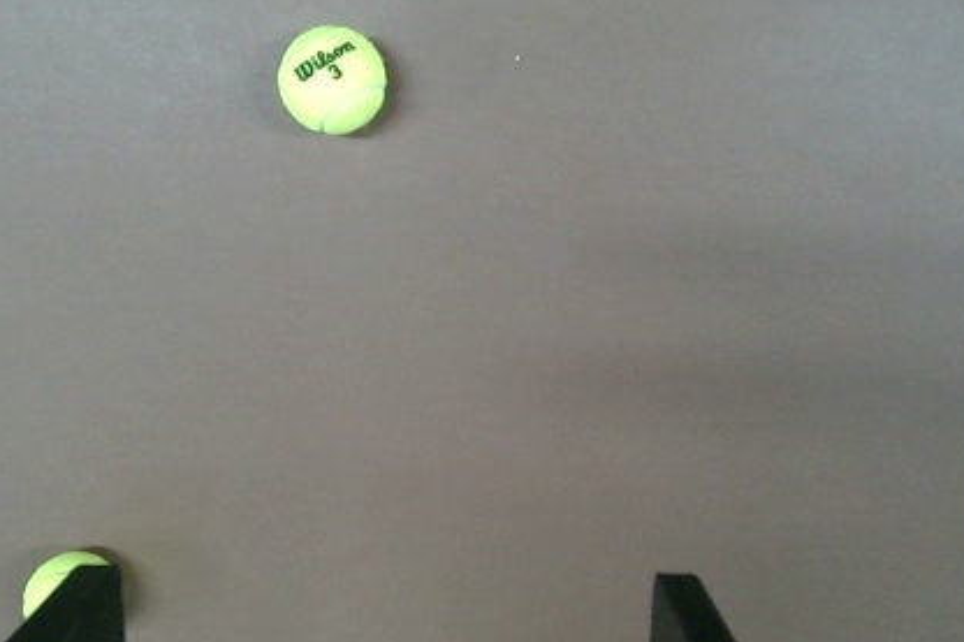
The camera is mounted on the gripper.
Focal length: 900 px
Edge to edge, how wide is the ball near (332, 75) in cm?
The ball near (332, 75): about 6.7 cm.
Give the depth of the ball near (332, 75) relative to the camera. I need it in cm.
Maybe 56.1 cm.
